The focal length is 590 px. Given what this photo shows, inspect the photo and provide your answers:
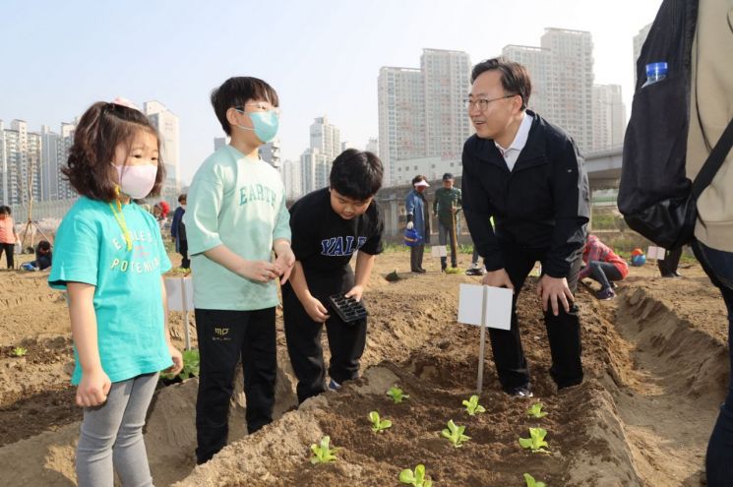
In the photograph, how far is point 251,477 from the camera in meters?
2.31

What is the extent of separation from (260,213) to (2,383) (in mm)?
3308

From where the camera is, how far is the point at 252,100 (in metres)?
2.94

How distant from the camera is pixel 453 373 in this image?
446cm

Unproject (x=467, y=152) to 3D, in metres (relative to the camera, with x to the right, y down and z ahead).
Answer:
(0.62, -0.55, 3.58)

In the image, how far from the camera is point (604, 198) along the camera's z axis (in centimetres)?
4259

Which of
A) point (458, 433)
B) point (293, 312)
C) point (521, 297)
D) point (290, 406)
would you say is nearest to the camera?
point (458, 433)

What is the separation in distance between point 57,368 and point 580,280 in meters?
7.38

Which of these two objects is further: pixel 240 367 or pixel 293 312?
pixel 240 367

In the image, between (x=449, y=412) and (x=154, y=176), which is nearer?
(x=154, y=176)

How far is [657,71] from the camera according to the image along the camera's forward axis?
176 centimetres

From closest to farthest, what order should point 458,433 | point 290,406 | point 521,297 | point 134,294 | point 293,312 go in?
point 134,294 → point 458,433 → point 293,312 → point 290,406 → point 521,297

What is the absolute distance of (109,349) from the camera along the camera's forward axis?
2102 mm

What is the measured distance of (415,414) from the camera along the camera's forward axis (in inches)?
123

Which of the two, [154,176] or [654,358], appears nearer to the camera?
[154,176]

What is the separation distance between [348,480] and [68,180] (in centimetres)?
154

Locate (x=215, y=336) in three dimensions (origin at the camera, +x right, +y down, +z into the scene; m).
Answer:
(-0.72, 0.44, 2.81)

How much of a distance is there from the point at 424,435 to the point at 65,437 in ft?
6.54

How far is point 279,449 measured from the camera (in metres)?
2.57

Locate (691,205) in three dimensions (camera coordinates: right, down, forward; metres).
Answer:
(0.98, -0.12, 1.78)

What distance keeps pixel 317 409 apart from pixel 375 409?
1.20 ft

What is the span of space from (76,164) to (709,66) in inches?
82.0

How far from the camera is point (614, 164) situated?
32.8 m
